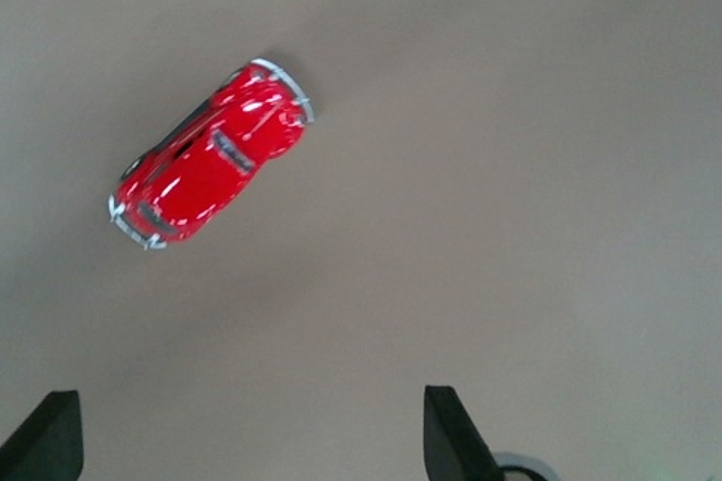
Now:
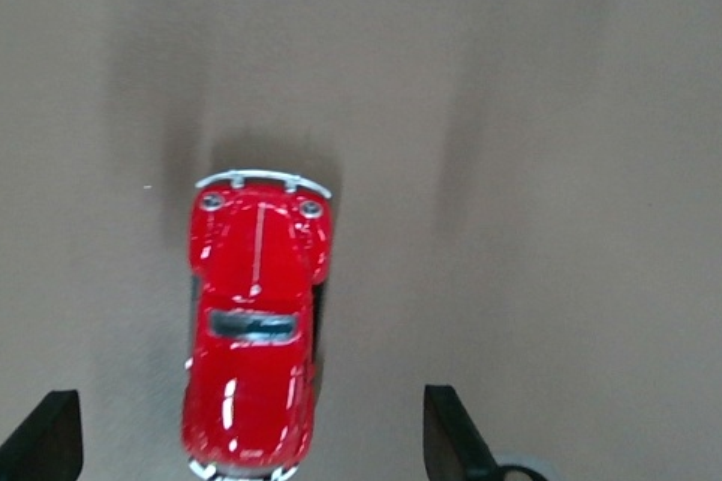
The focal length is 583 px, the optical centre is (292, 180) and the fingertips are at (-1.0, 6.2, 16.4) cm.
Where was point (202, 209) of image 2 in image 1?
[249, 76]
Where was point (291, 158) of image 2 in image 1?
[306, 83]
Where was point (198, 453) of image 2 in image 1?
[123, 192]
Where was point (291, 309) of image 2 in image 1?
[259, 156]
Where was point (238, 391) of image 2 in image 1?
[189, 179]
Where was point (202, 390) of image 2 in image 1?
[167, 164]
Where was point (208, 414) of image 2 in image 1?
[160, 180]
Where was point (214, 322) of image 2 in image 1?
[214, 137]
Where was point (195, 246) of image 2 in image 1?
[229, 91]
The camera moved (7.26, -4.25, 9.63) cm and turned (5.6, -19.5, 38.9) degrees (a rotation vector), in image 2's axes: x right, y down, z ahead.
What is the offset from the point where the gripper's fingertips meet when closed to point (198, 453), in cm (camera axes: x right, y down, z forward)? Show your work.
In image 1: (123, 192)
Lens distortion: small
Corrected for the turn = (123, 192) rotated by (-5.6, 19.5, -38.9) degrees = (373, 282)
Disparity in x = 373 - 198 = 175 px
Pixels from centre = 373 - 292 = 81 px
Depth = (focal length × move right - pixels from centre × move ahead) / disparity = (583 × 7.26 - 81 × 9.63) / 175 = (4232.58 - 780.03) / 175 = 3452.55 / 175 = 19.7 cm
Right of the camera = (x - centre x) × depth / focal length = (198 - 292) × 19.7 / 583 = -3.2 cm
Down from the camera = (y - centre y) × depth / focal length = (453 - 180) × 19.7 / 583 = 9.2 cm
From the fingertips = (right, down, depth) - fingertips = (-3.2, 9.2, 19.7) - (-1.0, 6.2, 16.4) = (-2.2, 3.0, 3.3) cm
Is that point where the fingertips would close? no
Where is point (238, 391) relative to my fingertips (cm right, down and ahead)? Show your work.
In image 1: (189, 179)
Lens distortion: small
Corrected for the turn = (189, 179) rotated by (-5.6, 19.5, -38.9) degrees = (416, 232)
Disparity in x = 416 - 238 = 178 px
Pixels from centre = 416 - 292 = 124 px
Depth = (focal length × move right - pixels from centre × move ahead) / disparity = (583 × 7.26 - 124 × 9.63) / 178 = (4232.58 - 1194.12) / 178 = 3038.46 / 178 = 17.1 cm
Right of the camera = (x - centre x) × depth / focal length = (238 - 292) × 17.1 / 583 = -1.6 cm
Down from the camera = (y - centre y) × depth / focal length = (391 - 180) × 17.1 / 583 = 6.2 cm
From the fingertips = (right, down, depth) - fingertips = (-1.6, 6.2, 17.1) - (-1.0, 6.2, 16.4) = (-0.6, 0.0, 0.7) cm
Is that point where the fingertips would close? maybe
